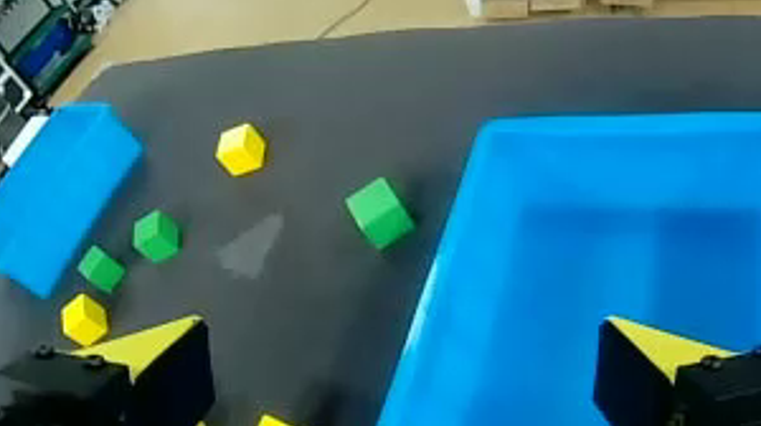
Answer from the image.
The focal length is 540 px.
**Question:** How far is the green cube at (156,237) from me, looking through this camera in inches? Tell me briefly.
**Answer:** About 16.4 inches.

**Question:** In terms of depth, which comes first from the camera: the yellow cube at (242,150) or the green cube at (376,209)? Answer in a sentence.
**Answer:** The green cube is the nearer one.

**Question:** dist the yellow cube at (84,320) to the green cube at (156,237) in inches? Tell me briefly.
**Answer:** Just about 4.1 inches.

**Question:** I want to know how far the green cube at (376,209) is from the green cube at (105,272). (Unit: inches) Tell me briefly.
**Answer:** Around 11.4 inches, point to point.

